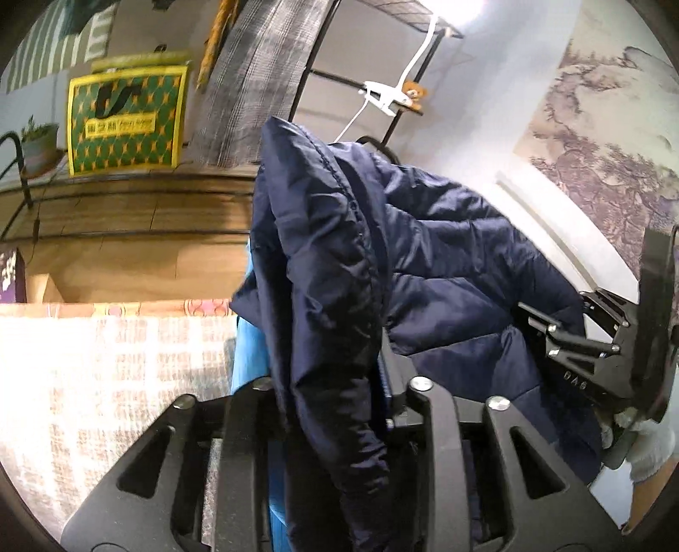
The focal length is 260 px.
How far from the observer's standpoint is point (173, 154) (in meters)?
0.507

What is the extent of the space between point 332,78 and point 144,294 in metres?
0.753

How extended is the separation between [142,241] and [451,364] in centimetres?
83.9

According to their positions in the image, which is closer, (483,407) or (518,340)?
(483,407)

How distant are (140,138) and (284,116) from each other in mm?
356

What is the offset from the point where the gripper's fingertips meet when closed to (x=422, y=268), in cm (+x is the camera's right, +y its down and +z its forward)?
(5.8, -3.6, 4.7)

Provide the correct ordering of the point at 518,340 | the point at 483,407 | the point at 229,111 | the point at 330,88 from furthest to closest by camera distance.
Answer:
the point at 330,88
the point at 229,111
the point at 518,340
the point at 483,407

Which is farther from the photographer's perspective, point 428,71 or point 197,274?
point 428,71

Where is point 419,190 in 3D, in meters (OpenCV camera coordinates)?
(0.064, -0.065, 0.200)

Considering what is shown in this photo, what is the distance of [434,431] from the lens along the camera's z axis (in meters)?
0.057

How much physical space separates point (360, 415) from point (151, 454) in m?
0.063

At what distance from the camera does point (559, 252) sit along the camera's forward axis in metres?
0.622

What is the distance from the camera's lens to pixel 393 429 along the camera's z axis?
0.218 feet

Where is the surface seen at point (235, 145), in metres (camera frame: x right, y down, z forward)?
(-0.206, -0.246, 0.448)

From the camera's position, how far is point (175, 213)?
750 millimetres

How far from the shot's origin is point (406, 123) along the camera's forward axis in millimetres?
1163

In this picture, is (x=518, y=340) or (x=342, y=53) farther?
(x=342, y=53)

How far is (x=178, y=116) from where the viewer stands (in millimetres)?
442

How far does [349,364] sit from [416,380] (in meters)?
0.026

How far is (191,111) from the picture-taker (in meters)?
0.464

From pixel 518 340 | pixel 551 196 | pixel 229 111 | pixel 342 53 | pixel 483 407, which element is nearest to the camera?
pixel 483 407

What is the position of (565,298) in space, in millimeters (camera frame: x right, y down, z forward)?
(197, 25, 167)

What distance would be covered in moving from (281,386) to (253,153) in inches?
21.90

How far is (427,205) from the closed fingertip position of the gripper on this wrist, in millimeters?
134

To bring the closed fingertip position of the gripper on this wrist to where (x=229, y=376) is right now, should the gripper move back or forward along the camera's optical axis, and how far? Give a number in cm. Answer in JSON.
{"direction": "forward", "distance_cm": 8.3}

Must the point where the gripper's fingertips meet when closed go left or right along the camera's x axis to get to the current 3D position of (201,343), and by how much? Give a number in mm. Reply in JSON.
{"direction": "left", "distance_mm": 134}

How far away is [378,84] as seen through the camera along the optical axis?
531mm
